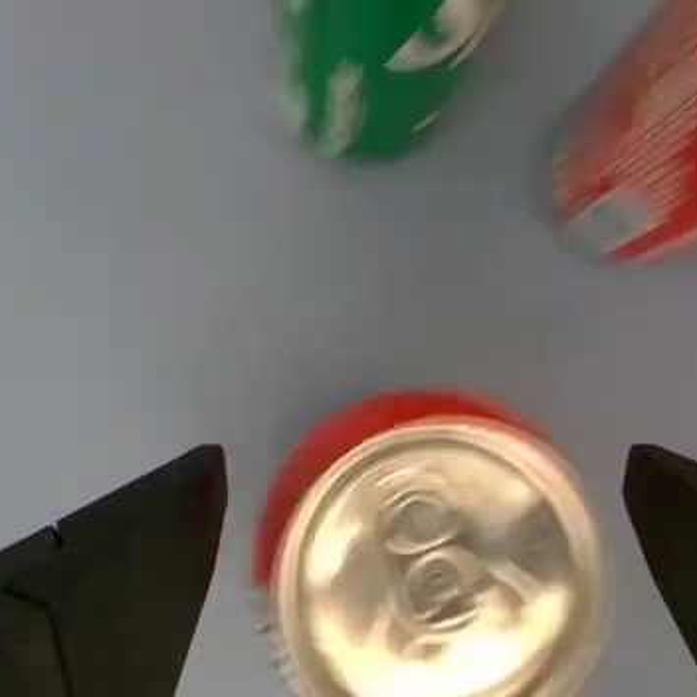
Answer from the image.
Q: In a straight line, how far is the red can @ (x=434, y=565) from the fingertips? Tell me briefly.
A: The separation between the fingertips and the red can @ (x=434, y=565) measures 15 millimeters.
